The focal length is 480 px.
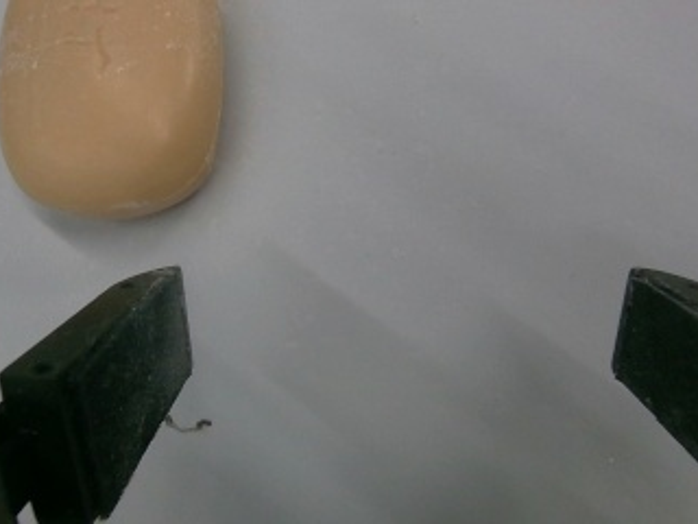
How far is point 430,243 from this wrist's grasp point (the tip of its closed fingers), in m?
0.022

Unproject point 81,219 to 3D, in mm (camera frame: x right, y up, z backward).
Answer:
(-74, 12, -133)

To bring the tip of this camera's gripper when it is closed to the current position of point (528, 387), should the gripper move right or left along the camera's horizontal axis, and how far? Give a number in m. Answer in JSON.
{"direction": "right", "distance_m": 0.032}

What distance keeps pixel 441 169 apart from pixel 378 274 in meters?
0.036

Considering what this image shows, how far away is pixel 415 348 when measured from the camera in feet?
0.391

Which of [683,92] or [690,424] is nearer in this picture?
[690,424]

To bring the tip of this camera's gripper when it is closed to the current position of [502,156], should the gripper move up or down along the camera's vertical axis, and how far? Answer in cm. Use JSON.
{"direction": "up", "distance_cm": 3.7}

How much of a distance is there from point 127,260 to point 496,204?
10.2 cm

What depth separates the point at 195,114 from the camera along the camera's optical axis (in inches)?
4.73

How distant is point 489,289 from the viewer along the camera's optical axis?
0.404 ft

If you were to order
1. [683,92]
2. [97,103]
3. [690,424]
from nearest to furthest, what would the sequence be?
[690,424] → [97,103] → [683,92]

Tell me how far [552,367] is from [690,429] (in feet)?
0.146

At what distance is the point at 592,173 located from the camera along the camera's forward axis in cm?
13.2

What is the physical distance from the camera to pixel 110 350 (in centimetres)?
6.7

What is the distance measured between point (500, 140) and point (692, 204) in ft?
0.183

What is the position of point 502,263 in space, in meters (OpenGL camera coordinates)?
(0.041, 0.000, -0.125)

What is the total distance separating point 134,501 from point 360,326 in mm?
66

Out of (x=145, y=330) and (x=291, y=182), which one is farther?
(x=291, y=182)

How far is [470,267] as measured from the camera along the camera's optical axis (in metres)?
0.125

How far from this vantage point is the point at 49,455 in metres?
0.060

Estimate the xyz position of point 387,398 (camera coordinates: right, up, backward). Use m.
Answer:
(0.009, -0.033, -0.116)

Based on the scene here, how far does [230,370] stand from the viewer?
0.390 ft

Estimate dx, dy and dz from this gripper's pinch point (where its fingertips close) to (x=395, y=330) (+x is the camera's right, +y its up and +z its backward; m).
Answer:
(0.000, -0.011, -0.009)

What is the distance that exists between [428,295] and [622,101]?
85mm

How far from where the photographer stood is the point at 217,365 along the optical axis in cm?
11.9

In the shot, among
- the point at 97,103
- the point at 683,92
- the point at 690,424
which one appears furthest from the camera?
the point at 683,92

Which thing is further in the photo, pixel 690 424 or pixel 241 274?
pixel 241 274
